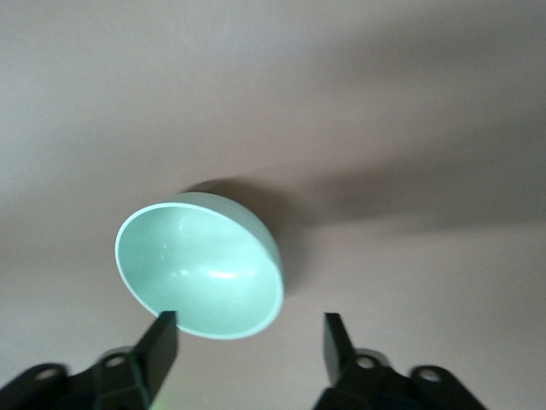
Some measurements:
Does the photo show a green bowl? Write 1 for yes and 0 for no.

1

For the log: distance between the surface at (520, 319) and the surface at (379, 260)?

Best guess: 131 mm.

